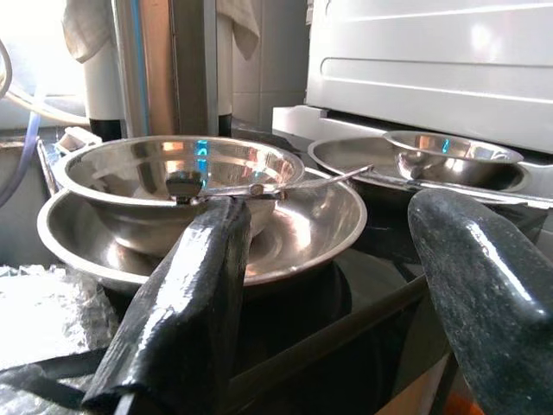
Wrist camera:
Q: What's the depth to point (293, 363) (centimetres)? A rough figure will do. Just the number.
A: 15
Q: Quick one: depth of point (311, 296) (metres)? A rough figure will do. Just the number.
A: 0.18
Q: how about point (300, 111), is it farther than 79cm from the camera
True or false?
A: False
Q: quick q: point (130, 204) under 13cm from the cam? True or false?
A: False
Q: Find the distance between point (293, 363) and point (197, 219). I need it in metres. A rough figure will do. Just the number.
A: 0.10
